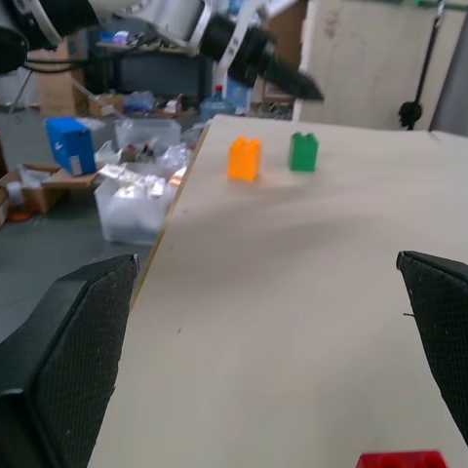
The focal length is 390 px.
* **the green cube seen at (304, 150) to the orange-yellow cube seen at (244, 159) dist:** 0.088 meters
